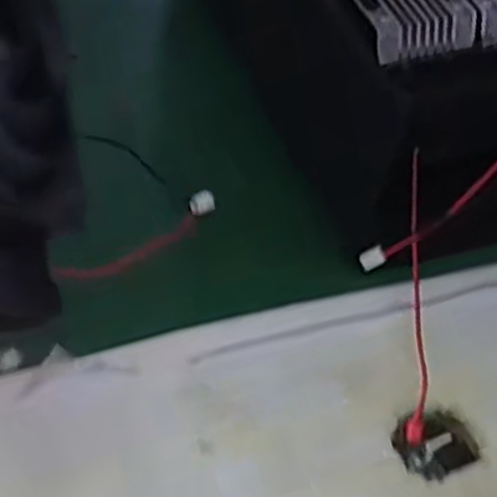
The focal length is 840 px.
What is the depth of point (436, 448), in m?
0.435
